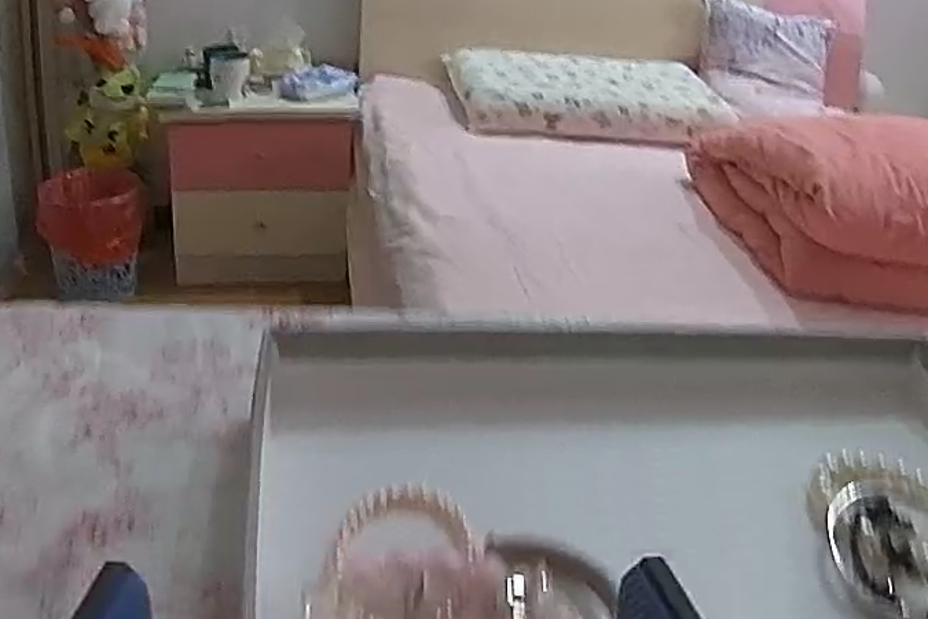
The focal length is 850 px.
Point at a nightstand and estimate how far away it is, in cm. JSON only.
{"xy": [263, 167], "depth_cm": 190.1}
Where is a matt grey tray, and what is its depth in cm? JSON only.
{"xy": [622, 446], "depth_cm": 32.8}
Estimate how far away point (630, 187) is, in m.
1.519
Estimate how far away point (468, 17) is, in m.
2.015
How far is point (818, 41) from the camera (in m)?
2.001
